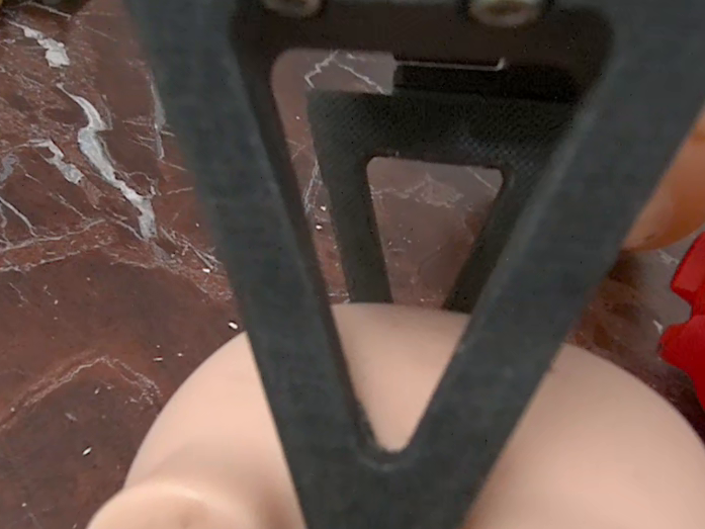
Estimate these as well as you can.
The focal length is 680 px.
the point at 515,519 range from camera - 0.083 meters.
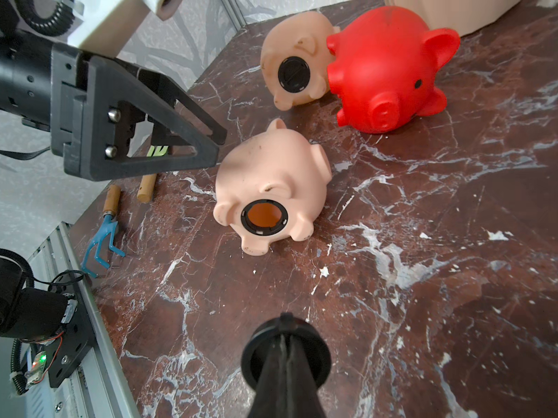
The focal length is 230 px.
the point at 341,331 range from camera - 0.202 meters.
